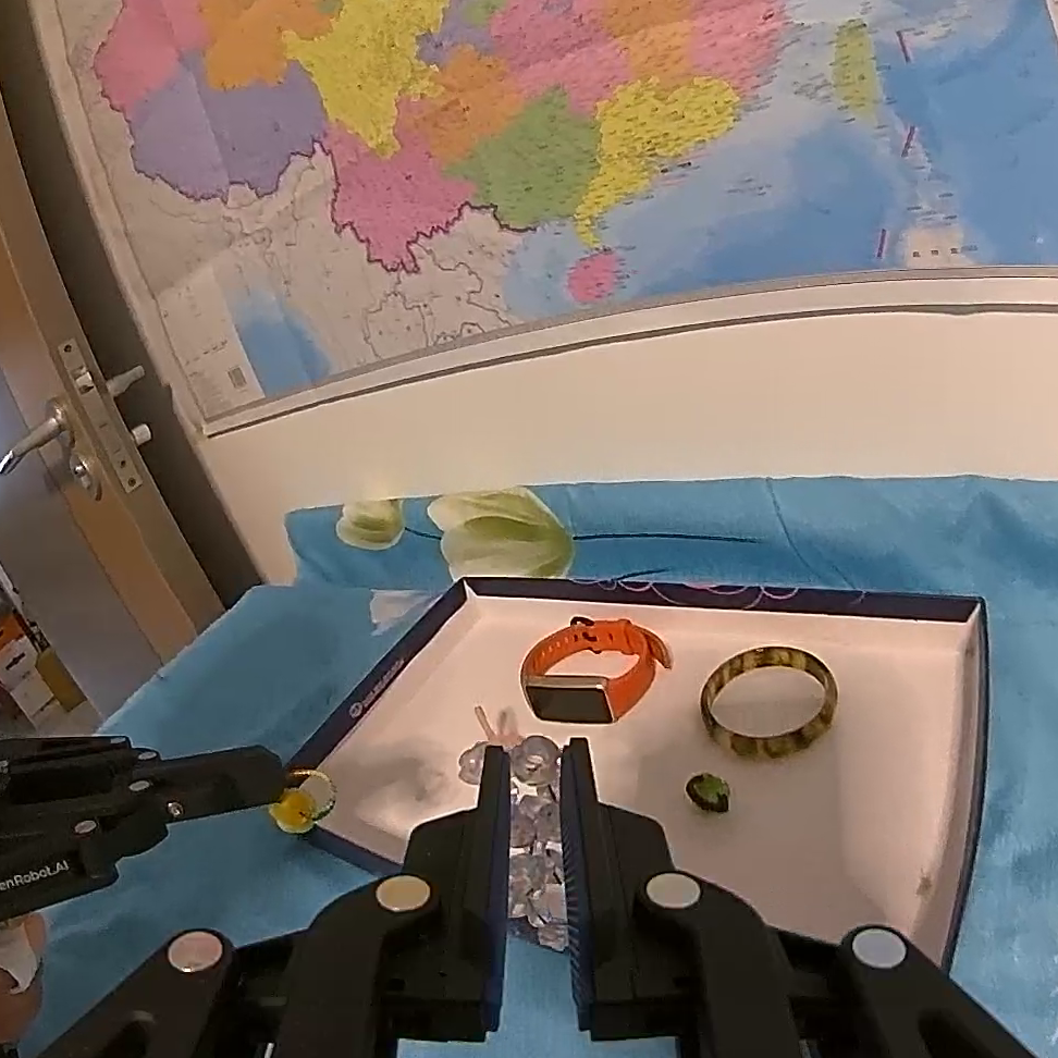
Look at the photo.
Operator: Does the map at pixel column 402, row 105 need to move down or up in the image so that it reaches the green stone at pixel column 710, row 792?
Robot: down
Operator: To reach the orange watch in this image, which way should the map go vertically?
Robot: down
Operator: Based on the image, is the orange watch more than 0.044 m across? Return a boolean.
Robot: true
